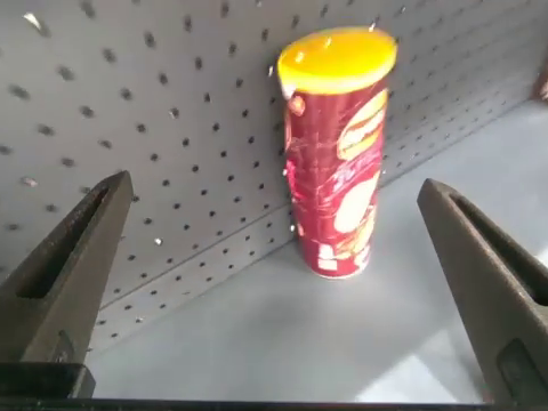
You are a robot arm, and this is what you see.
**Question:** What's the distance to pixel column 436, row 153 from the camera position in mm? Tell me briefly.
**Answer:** About 481 millimetres from the camera.

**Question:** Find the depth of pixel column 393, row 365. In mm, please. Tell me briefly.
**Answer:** Looks like 308 millimetres.

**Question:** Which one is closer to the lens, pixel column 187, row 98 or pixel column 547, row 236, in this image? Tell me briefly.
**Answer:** pixel column 187, row 98

